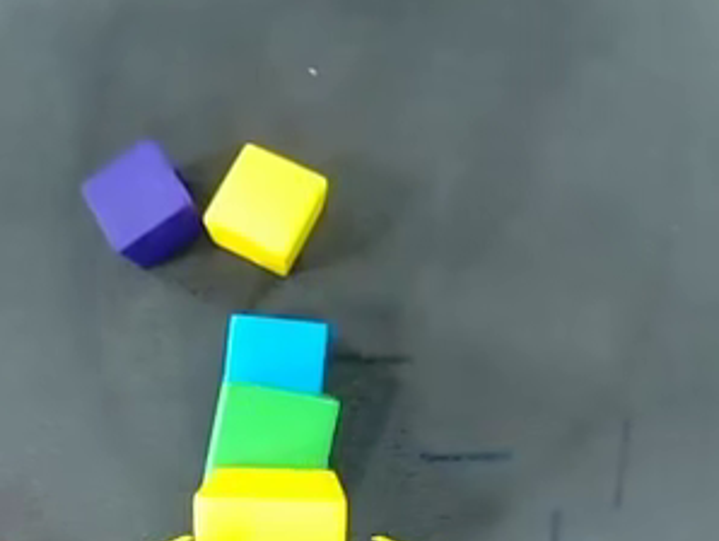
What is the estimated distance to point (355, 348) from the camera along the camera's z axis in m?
0.18

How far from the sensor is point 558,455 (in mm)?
185

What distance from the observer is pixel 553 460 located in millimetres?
184

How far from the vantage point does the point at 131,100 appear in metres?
0.19

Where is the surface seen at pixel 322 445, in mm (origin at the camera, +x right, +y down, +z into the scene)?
(-9, 42, 118)

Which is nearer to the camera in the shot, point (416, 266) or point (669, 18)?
point (416, 266)

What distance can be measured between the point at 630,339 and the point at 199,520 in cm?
18.8

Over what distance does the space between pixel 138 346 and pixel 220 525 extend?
105 millimetres

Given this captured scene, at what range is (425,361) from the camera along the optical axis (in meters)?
0.18

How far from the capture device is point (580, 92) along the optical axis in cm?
22.0

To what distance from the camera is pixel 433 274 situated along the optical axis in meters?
0.19

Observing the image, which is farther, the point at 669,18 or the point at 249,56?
the point at 669,18

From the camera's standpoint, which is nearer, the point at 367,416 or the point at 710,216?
the point at 367,416

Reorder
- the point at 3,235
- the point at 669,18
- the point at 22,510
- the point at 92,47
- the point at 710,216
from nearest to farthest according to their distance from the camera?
1. the point at 22,510
2. the point at 3,235
3. the point at 92,47
4. the point at 710,216
5. the point at 669,18

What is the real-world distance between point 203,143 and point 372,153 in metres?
0.07

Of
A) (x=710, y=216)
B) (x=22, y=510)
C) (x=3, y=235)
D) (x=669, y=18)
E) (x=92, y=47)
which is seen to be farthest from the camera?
(x=669, y=18)

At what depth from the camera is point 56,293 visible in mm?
173

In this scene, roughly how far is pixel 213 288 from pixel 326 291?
0.04 metres

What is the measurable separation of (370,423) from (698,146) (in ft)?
0.74

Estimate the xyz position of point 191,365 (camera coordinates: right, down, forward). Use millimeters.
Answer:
(-60, 33, 174)

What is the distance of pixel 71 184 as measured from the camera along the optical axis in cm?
18.2

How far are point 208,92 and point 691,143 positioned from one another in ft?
0.78

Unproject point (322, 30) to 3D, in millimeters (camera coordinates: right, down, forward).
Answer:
(-14, -107, 209)
